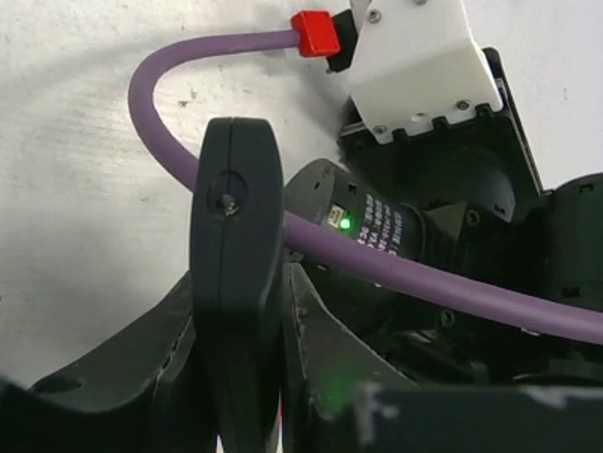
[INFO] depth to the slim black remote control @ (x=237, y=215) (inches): 3
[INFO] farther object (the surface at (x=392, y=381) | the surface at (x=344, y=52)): surface at (x=344, y=52)
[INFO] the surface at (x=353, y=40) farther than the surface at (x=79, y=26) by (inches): 3
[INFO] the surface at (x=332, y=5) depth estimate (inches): 12
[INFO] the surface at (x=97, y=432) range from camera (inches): 2
